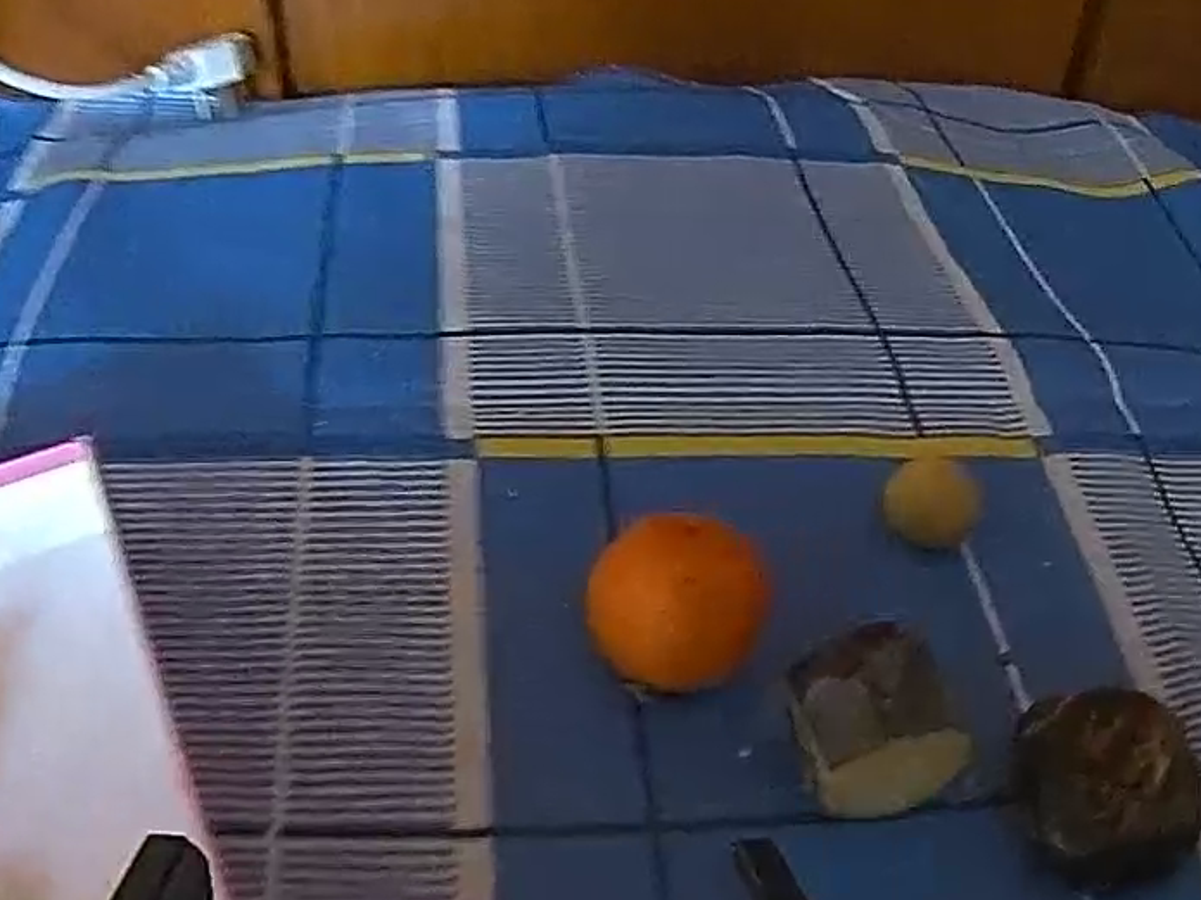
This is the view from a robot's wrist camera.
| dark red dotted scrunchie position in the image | no dark red dotted scrunchie in this image |
